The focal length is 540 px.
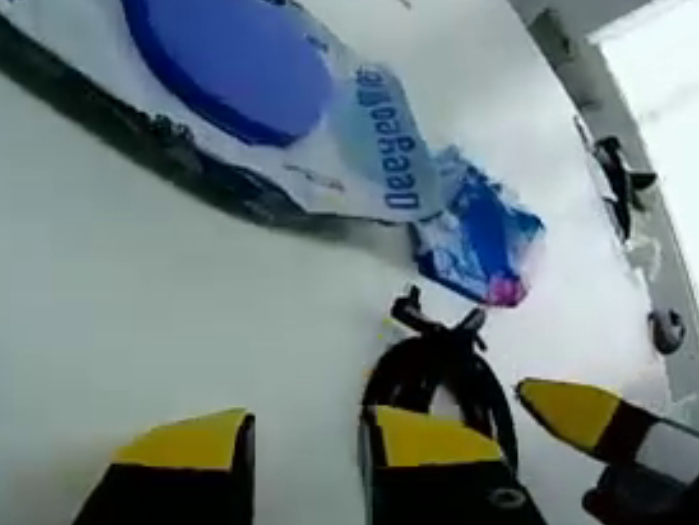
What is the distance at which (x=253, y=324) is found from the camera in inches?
6.63

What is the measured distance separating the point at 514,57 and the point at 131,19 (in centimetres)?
77.5

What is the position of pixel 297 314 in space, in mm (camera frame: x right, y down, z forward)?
(-18, 18, 186)

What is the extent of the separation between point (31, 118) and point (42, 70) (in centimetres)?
1.6

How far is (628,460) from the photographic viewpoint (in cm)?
20.5

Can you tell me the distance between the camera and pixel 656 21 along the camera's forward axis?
234.6 centimetres

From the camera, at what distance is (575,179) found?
872 millimetres

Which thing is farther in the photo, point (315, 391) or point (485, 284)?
point (485, 284)

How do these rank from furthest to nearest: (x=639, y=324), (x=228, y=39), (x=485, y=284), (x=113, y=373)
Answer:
(x=639, y=324), (x=485, y=284), (x=228, y=39), (x=113, y=373)

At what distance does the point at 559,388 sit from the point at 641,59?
2.797 m

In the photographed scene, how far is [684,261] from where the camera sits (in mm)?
2061

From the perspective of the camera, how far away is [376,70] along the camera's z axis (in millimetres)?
269

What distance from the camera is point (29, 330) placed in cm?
10.8

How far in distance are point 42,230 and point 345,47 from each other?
0.652 feet

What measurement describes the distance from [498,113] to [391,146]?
346 millimetres

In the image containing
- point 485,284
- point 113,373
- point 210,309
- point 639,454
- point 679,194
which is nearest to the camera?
point 113,373

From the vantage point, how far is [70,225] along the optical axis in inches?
4.88

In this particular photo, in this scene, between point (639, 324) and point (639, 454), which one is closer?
point (639, 454)

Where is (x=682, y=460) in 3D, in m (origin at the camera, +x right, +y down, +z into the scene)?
(0.145, 0.092, 0.193)

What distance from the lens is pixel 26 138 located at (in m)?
0.118

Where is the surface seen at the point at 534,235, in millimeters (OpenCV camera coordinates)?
(130, -16, 364)

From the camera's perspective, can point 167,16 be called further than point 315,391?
No

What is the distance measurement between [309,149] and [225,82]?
51mm
